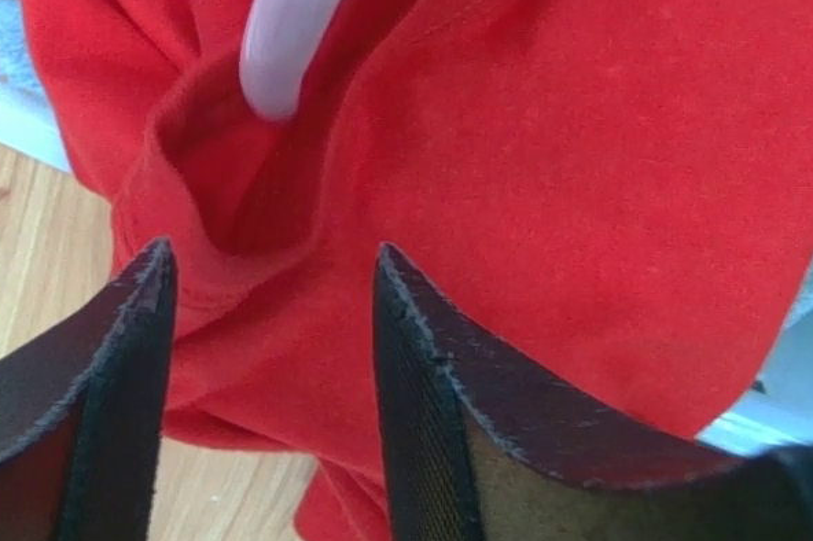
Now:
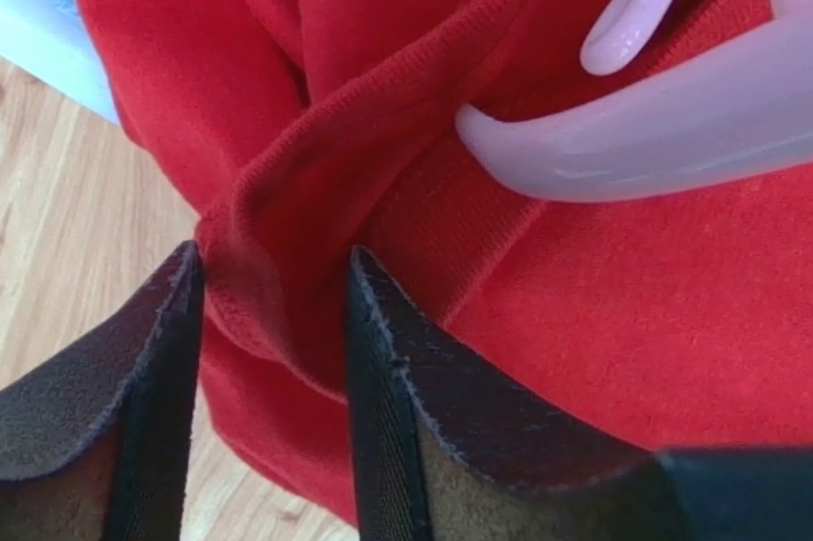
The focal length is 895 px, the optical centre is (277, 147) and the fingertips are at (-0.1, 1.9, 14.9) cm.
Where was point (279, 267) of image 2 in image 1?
[192, 206]
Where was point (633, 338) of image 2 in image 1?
[467, 242]
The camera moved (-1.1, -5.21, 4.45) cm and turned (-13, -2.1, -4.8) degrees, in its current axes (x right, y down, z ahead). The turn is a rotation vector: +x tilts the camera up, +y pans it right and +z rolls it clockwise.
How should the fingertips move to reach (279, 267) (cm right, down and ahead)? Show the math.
Match in image 1: (192, 206)
Lens distortion: small
With the camera's turn undone = (192, 206) rotated by (13, 2.1, 4.8) degrees = (228, -4)
Disparity in y = -4 − 267 = -271 px
Pixels from centre = -4 − 147 = -151 px
Depth = (focal length × move down − pixels from centre × move ahead) ÷ disparity = (895 × (-5.21) − (-151) × 4.45) ÷ (-271) = (-4662.95 − (-671.95)) ÷ (-271) = -3991 ÷ (-271) = 14.7 cm
Right of the camera = (x − centre x) × depth ÷ focal length = (279 − 277) × 14.7 ÷ 895 = 0.0 cm
Down from the camera = (y − centre y) × depth ÷ focal length = (267 − 147) × 14.7 ÷ 895 = 2.0 cm
From the fingertips = (right, down, depth) − fingertips = (0.0, 2.0, 14.7) − (-0.1, 1.9, 14.9) = (0.1, 0.1, -0.2) cm
Between the fingers? yes
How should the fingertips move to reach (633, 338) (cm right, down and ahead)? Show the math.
Match in image 1: (467, 242)
Lens distortion: small
With the camera's turn undone = (467, 242) rotated by (13, 2.1, 4.8) degrees = (501, 55)
Disparity in y = 55 − 338 = -283 px
Pixels from centre = 55 − 147 = -92 px
Depth = (focal length × move down − pixels from centre × move ahead) ÷ disparity = (895 × (-5.21) − (-92) × 4.45) ÷ (-283) = (-4662.95 − (-409.4)) ÷ (-283) = -4253.55 ÷ (-283) = 15.0 cm
Right of the camera = (x − centre x) × depth ÷ focal length = (633 − 277) × 15.0 ÷ 895 = 6.0 cm
Down from the camera = (y − centre y) × depth ÷ focal length = (338 − 147) × 15.0 ÷ 895 = 3.2 cm
From the fingertips = (right, down, depth) − fingertips = (6.0, 3.2, 15.0) − (-0.1, 1.9, 14.9) = (6.1, 1.3, 0.1) cm
Between the fingers? no
